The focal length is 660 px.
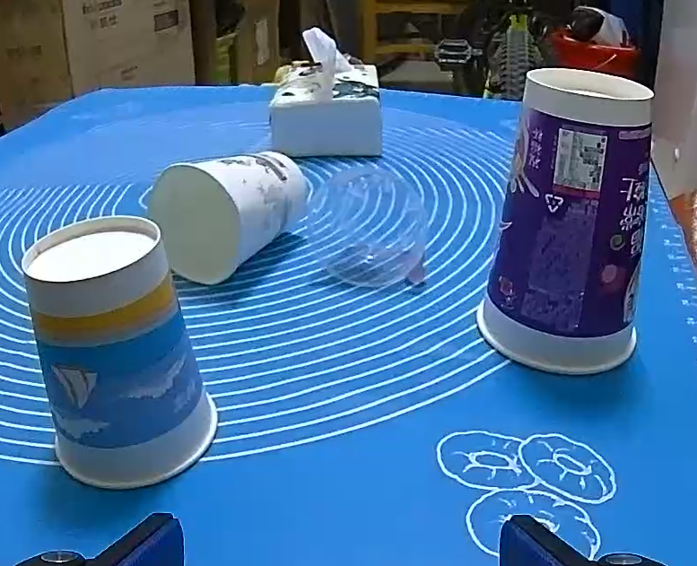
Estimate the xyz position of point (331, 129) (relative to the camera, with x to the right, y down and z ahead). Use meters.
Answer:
(-0.013, -0.123, 0.528)

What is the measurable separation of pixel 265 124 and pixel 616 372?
44.7cm

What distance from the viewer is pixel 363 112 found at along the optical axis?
521 millimetres

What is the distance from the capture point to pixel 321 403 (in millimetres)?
275

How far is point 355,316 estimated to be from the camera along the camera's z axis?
33.3cm

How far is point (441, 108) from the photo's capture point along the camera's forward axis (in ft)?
2.21

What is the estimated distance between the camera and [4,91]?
1217mm

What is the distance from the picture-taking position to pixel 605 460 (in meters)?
0.24

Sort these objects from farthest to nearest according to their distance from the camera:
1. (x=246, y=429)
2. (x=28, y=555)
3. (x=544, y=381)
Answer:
(x=544, y=381)
(x=246, y=429)
(x=28, y=555)

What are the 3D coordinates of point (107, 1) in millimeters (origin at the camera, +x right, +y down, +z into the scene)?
(-460, -559, 1167)

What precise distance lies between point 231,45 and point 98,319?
1.58 metres

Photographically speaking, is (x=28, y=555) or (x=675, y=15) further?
(x=675, y=15)

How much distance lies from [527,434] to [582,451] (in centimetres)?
2.3

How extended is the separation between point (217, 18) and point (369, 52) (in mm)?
756

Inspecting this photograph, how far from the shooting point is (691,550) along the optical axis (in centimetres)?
19.8

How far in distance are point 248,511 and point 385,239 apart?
21.8 cm

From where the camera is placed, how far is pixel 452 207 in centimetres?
45.2

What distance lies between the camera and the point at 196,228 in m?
0.35

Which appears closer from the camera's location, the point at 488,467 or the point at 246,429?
the point at 488,467

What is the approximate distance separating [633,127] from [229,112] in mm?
506

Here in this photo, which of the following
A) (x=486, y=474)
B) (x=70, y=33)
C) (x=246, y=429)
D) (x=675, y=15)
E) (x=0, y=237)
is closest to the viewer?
(x=486, y=474)

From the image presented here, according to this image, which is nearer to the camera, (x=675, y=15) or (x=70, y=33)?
(x=70, y=33)

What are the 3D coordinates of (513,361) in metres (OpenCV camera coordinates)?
(0.075, 0.035, 0.297)
